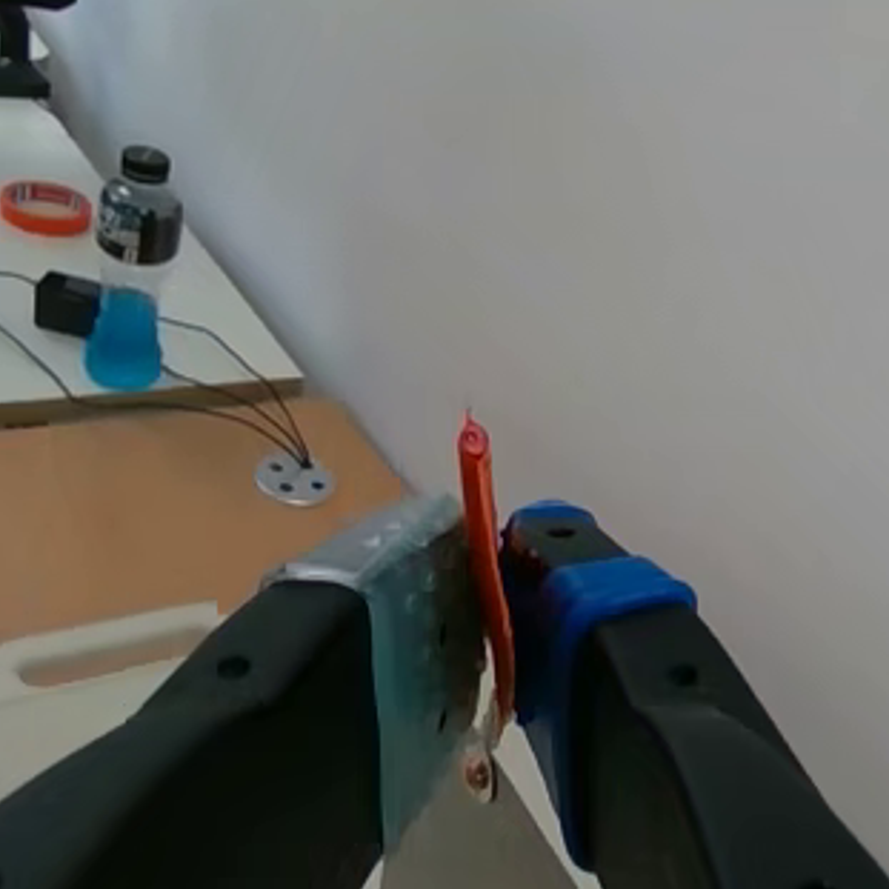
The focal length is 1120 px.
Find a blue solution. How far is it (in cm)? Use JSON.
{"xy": [121, 358], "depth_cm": 104.0}
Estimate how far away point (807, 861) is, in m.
0.069
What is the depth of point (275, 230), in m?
1.187
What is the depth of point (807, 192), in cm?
69.9
